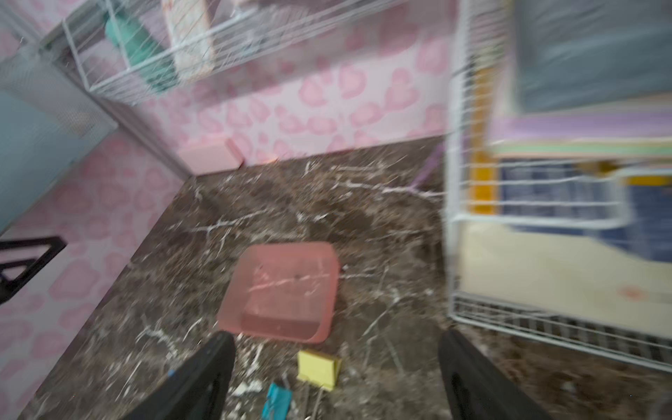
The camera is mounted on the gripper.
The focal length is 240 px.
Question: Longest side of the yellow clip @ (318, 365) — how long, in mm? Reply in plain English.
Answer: Along its longest axis, the yellow clip @ (318, 365) measures 53 mm.

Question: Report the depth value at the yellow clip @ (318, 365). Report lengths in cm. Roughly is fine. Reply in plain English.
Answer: Seen from the camera, the yellow clip @ (318, 365) lies at a depth of 29 cm.

